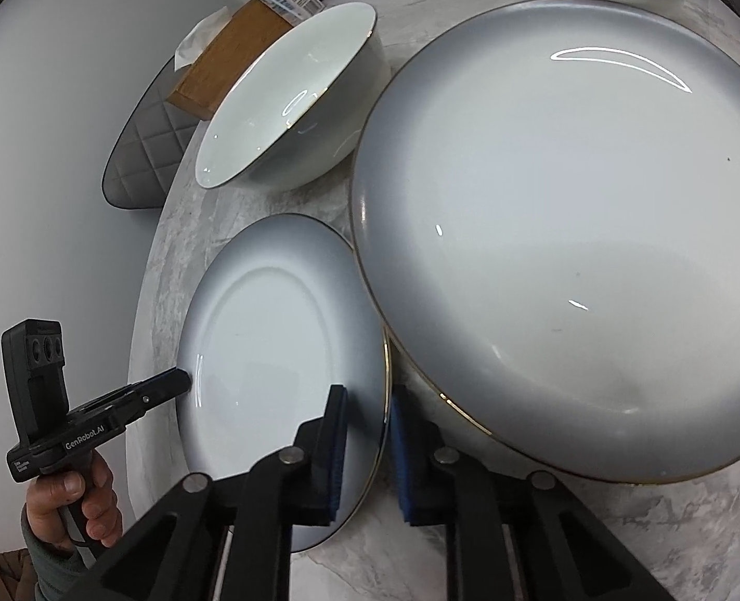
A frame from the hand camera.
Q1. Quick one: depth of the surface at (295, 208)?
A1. It's about 19.4 cm away.

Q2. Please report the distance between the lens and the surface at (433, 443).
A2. It's roughly 8.4 cm from the lens.

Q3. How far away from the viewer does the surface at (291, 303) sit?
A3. About 16.6 cm from the camera.

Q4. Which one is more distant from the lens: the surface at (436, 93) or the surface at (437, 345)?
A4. The surface at (436, 93), it's more distant.

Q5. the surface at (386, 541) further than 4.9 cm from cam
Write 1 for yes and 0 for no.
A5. 1

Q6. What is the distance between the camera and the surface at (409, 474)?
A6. About 7.1 cm.

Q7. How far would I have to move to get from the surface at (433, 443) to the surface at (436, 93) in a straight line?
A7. I get 15.1 cm.

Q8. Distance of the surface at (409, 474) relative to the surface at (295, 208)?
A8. It comes to 17.1 cm.

